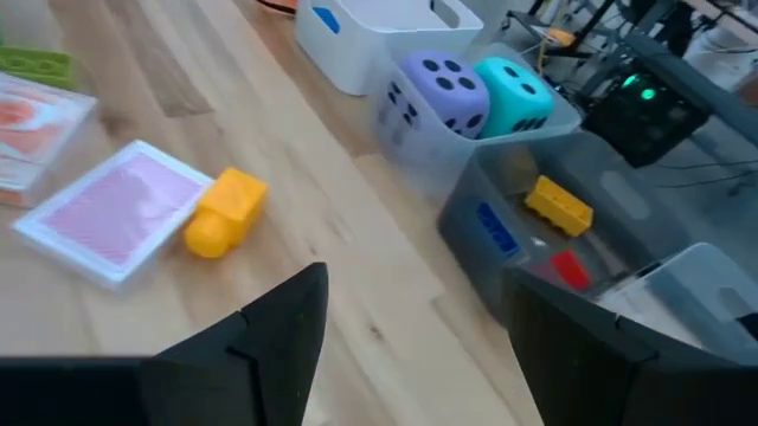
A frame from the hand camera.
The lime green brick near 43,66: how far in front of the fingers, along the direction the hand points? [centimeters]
around 21.3 centimeters

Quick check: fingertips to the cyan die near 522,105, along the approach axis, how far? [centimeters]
around 29.1 centimeters

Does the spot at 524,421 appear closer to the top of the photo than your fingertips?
no

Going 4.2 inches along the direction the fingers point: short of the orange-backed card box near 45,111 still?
yes

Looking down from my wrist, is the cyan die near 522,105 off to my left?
no

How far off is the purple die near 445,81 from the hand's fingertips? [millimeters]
around 274 millimeters

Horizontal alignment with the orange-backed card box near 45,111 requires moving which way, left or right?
left

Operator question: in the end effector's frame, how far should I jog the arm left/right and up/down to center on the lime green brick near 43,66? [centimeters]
left: 26.4 centimeters, up: 5.9 centimeters

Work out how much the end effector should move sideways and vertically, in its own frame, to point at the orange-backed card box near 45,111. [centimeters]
left: 23.6 centimeters, up: 3.1 centimeters

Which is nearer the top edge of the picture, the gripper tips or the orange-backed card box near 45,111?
the orange-backed card box near 45,111

